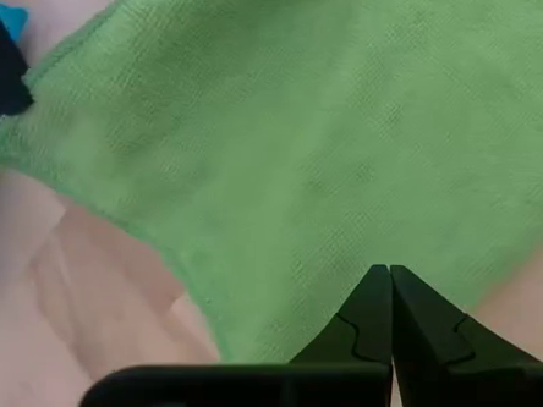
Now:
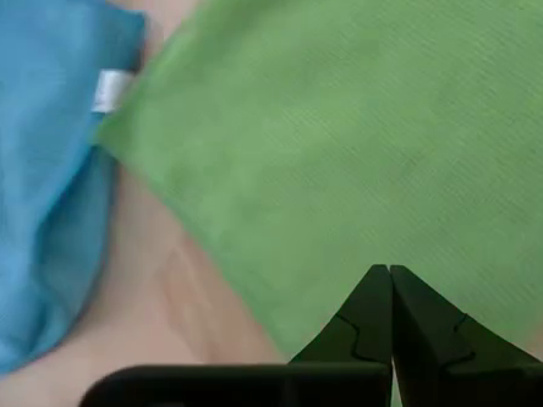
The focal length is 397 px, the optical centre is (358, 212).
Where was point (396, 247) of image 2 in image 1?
[242, 237]
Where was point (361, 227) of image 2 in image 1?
[215, 220]
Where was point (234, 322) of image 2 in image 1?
[101, 305]
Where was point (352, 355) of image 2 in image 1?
on the gripper
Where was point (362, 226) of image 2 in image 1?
[216, 219]
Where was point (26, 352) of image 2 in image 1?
out of view
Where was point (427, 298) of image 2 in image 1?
on the gripper
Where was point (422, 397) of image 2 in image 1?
on the gripper
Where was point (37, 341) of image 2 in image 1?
out of view
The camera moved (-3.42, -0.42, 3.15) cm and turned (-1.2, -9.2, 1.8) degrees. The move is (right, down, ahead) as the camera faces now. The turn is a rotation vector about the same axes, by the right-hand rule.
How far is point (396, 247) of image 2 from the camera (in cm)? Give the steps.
Match in image 1: (242, 237)
Lens distortion: small
Without the rotation = (242, 237) rotated by (1.2, 9.2, -1.8) degrees = (309, 230)
Parallax in x = 309 − 396 = -87 px
Pixels from centre = 309 − 358 = -49 px
Depth = (focal length × move right − pixels from centre × move ahead) ÷ parallax = (397 × (-3.42) − (-49) × 3.15) ÷ (-87) = (-1357.74 − (-154.35)) ÷ (-87) = -1203.39 ÷ (-87) = 13.8 cm
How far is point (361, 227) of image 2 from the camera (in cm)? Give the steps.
Match in image 1: (215, 220)
Lens distortion: small
Without the rotation = (215, 220) rotated by (1.2, 9.2, -1.8) degrees = (284, 215)
Parallax in x = 284 − 361 = -77 px
Pixels from centre = 284 − 358 = -74 px
Depth = (focal length × move right − pixels from centre × move ahead) ÷ parallax = (397 × (-3.42) − (-74) × 3.15) ÷ (-77) = (-1357.74 − (-233.1)) ÷ (-77) = -1124.64 ÷ (-77) = 14.6 cm
